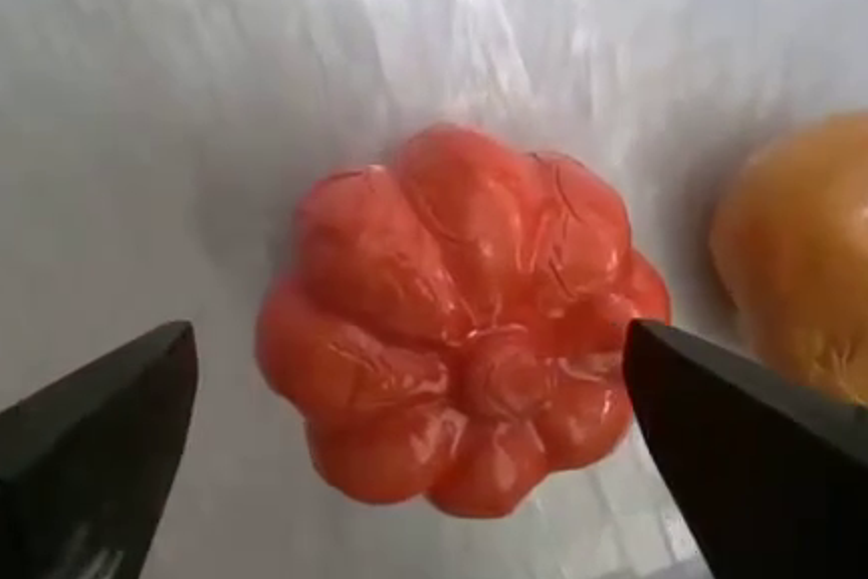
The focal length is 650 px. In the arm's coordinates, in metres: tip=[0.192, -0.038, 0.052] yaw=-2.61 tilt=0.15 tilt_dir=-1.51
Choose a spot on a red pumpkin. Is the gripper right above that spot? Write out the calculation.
Red pumpkin: pixel (455, 318)
Where the gripper would land: (402, 331)
Offset right in the image ≈ 0.010 m
Offset up in the image ≈ 0.002 m
Image right, in the arm's axes = (cos(yaw), sin(yaw)) = (cos(-2.61), sin(-2.61)) = (-0.862, -0.507)
Image up, in the arm's axes = (-sin(yaw), cos(yaw)) = (0.507, -0.862)
Move = offset right × image right + offset up × image up = 0.010 × (-0.862, -0.507) + 0.002 × (0.507, -0.862) = (-0.008, -0.007) m
Goal = tip + move = (0.192, -0.038) + (-0.008, -0.007) = (0.184, -0.045) m
Distance to move = √((-0.008)² + (-0.007)²) = 0.011 m
Lined up (within 0.02 m)? 0.011 < 0.02, so yes
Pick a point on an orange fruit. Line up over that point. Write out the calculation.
Orange fruit: pixel (866, 268)
Where the gripper would land: (402, 331)
Offset right in the image ≈ 0.097 m
Offset up in the image ≈ 0.008 m
Image right, in the arm's axes = (cos(yaw), sin(yaw)) = (cos(-2.61), sin(-2.61)) = (-0.862, -0.507)
Image up, in the arm's axes = (-sin(yaw), cos(yaw)) = (0.507, -0.862)
Move = offset right × image right + offset up × image up = 0.097 × (-0.862, -0.507) + 0.008 × (0.507, -0.862) = (-0.080, -0.056) m
Goal = tip + move = (0.192, -0.038) + (-0.080, -0.056) = (0.112, -0.094) m
Distance to move = √((-0.080)² + (-0.056)²) = 0.098 m
Lined up before moving (within 0.02 m)? 0.098 ≥ 0.02, so no
